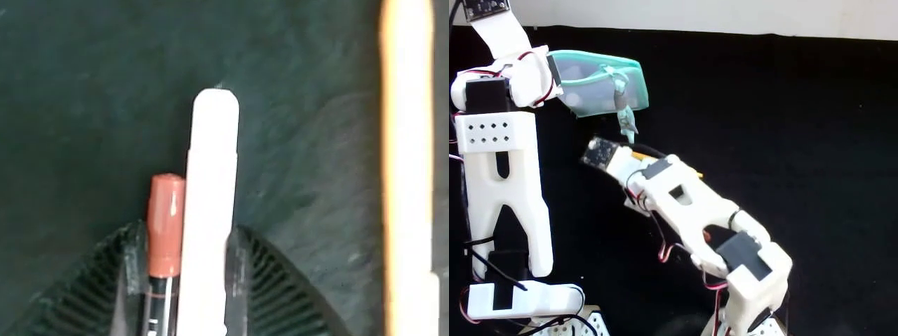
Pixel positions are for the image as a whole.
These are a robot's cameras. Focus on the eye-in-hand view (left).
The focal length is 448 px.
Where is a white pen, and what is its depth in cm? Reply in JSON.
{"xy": [210, 166], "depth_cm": 12.5}
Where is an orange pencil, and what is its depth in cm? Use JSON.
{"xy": [406, 115], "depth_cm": 12.8}
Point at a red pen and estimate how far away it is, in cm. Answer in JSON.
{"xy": [164, 225], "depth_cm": 12.2}
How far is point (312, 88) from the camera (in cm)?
13.0
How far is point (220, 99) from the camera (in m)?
0.12
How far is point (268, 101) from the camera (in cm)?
12.9
